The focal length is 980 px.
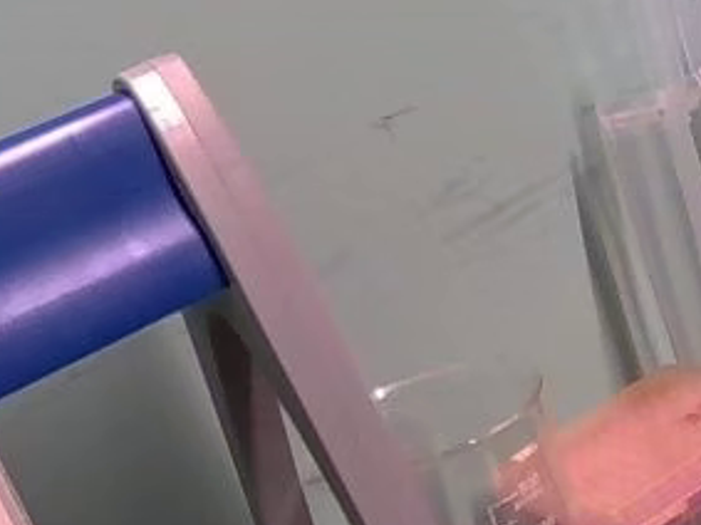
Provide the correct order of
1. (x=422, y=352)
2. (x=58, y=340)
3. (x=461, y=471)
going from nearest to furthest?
(x=58, y=340) < (x=461, y=471) < (x=422, y=352)

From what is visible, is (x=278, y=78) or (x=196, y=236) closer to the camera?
(x=196, y=236)

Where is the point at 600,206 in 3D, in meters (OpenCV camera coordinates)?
(0.139, -0.030, 0.572)

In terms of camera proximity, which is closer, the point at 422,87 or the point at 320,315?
the point at 320,315

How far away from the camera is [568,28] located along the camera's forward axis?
0.563m

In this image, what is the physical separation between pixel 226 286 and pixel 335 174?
0.202 metres

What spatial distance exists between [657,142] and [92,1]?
31.2 cm

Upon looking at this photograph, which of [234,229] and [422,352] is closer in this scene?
[234,229]

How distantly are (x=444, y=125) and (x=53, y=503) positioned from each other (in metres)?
0.273

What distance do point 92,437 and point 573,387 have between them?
27.8cm

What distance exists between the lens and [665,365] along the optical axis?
0.542 metres

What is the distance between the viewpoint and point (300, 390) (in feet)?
0.964

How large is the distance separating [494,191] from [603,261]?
0.278 ft

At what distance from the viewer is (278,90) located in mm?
473

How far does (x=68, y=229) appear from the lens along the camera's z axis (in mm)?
272

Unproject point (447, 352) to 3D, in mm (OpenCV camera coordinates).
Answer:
(50, 48, 521)

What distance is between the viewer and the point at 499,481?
1.233ft

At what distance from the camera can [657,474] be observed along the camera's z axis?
43.7 centimetres

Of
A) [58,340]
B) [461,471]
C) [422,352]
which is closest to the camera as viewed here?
[58,340]

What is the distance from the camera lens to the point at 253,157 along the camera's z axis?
0.464 metres

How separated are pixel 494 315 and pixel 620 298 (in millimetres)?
89

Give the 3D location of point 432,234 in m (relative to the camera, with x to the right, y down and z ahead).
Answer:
(0.041, -0.014, 0.519)

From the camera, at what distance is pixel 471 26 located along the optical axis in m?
0.530
